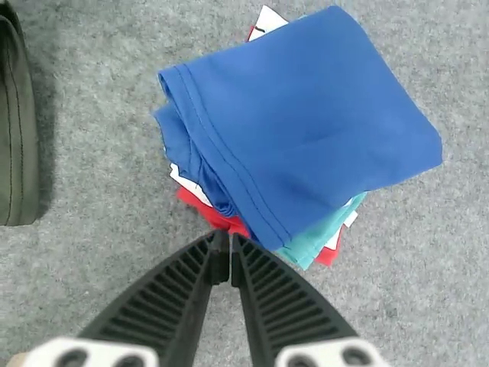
Is the breadth of the blue shirt at pixel (306, 122) smaller than 20 centimetres? True or false? -> True.
how far away is the blue shirt at pixel (306, 122) from the olive shirt at pixel (15, 122)
Give it in cm. Answer in a sentence. -> The straight-line distance between the olive shirt at pixel (15, 122) and the blue shirt at pixel (306, 122) is 21.5 centimetres.
How far is the blue shirt at pixel (306, 122) from me, looking through this camera (cm)? Answer in a sentence. -> The z-distance from the camera to the blue shirt at pixel (306, 122) is 24.1 centimetres.
How far is the olive shirt at pixel (15, 122) from me, looking through this camera (cm)? Answer in a sentence. -> The distance from the camera to the olive shirt at pixel (15, 122) is 25.8 centimetres.
